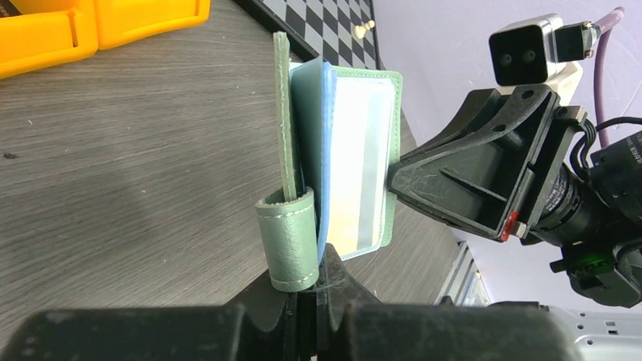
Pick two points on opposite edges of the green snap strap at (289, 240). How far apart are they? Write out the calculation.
True size ≈ 1.3 cm
Endpoints: (262, 242), (315, 239)
Size in pixels = √((315 − 262)² + (242 − 239)²) = 53 px
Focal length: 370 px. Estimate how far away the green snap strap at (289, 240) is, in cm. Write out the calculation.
Depth = focal length × true size / size in pixels = 370 × 1.3 / 53 = 9.1 cm
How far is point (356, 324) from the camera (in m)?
0.038
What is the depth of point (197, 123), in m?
0.322
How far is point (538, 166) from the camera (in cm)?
23.4
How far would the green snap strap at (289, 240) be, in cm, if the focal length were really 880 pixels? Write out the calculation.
Depth = focal length × true size / size in pixels = 880 × 1.3 / 53 = 21.6 cm
